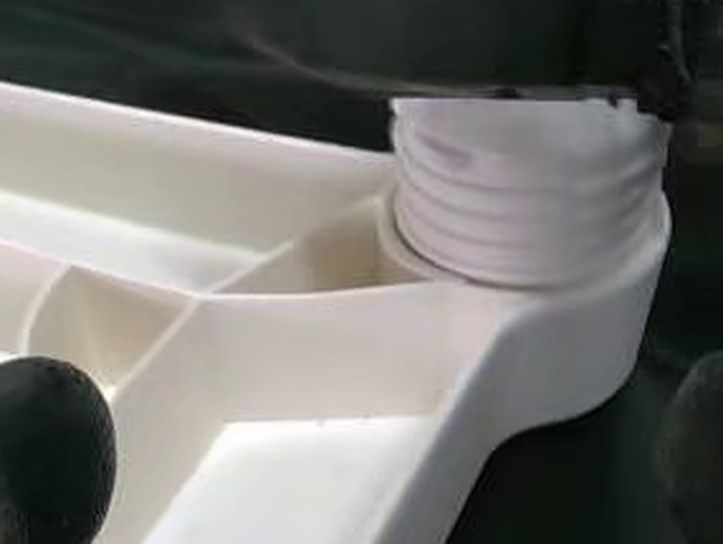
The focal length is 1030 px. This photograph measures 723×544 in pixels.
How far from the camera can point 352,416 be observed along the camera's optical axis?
0.181 metres

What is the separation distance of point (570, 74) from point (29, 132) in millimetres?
145

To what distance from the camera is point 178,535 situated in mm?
157

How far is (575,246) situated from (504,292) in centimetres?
1.4

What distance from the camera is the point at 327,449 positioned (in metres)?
0.173

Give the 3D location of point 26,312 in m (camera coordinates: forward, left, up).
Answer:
(0.194, 0.064, -0.008)

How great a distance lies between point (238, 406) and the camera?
0.178m

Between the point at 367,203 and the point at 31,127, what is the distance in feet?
0.269

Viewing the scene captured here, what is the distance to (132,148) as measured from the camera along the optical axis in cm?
21.9

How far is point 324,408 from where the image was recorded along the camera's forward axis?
18.0cm

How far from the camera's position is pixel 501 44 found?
0.398 feet

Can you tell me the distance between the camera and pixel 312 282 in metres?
0.199

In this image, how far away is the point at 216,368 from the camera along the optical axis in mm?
175

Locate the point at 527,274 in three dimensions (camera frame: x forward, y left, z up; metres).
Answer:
(0.178, -0.028, -0.001)

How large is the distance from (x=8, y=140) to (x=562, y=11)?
6.09 inches

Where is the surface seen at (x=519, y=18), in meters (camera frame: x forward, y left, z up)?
(0.120, -0.018, 0.028)

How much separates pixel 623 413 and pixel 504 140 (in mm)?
71
